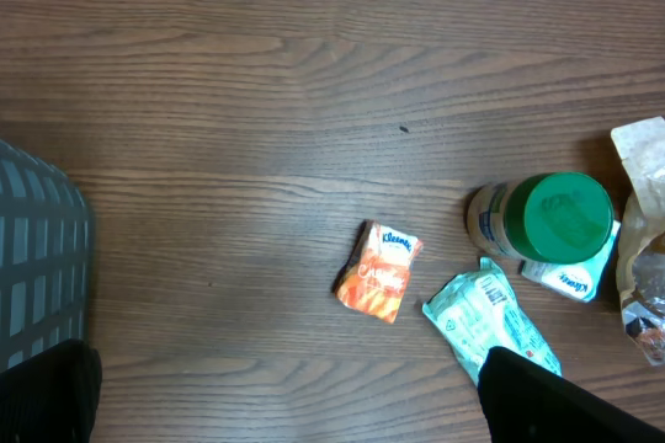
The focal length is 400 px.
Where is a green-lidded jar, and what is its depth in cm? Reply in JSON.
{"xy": [541, 217], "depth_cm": 27.7}
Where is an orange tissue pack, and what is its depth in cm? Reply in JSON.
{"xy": [374, 281], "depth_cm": 32.7}
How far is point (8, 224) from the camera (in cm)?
20.5
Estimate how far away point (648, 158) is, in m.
0.32
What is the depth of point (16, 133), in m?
0.34
